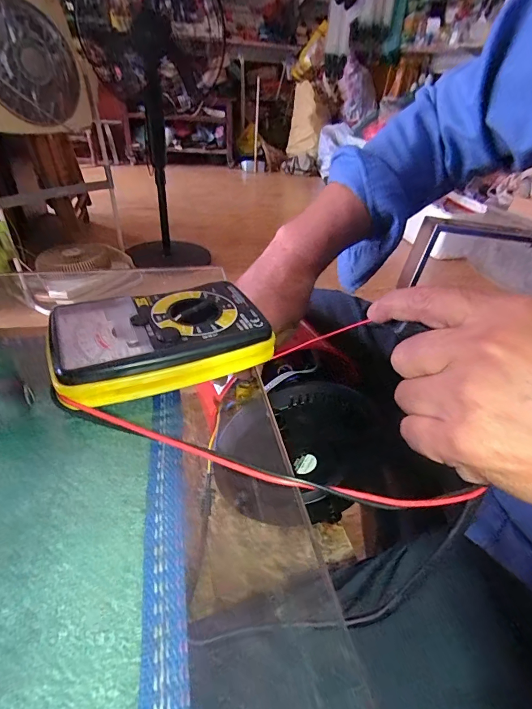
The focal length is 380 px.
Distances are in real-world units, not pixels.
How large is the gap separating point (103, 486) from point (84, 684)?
0.068 meters

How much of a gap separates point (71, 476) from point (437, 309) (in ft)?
0.655

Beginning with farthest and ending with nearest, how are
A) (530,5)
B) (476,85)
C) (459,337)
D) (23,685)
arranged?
(476,85) > (530,5) > (459,337) > (23,685)

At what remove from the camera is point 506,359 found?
0.172 metres

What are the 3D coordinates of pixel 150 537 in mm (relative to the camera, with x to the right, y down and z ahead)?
(-46, 73, 153)

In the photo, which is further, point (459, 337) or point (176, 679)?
point (459, 337)

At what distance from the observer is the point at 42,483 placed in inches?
6.43

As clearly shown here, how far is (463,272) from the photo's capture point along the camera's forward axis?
1991mm

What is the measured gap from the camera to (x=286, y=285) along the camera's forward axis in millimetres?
374

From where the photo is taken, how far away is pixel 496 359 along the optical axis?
17.4 centimetres

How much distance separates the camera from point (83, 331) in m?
0.207

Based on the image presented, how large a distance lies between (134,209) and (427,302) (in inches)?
101.45

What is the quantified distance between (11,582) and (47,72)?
5.348 feet

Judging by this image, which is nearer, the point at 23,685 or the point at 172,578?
the point at 23,685

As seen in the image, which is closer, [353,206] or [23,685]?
[23,685]

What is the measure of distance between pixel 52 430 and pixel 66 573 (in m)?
0.073

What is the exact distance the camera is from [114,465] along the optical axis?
0.175 m

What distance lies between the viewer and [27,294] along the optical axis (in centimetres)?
121.2

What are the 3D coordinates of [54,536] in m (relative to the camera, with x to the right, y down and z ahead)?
(-0.080, 0.069, 0.146)

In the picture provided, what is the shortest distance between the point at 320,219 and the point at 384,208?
0.216ft

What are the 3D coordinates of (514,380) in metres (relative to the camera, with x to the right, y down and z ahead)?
(0.109, 0.011, 0.169)

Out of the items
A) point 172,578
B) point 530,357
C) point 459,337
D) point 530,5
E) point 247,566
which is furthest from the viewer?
point 247,566

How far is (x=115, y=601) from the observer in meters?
0.133
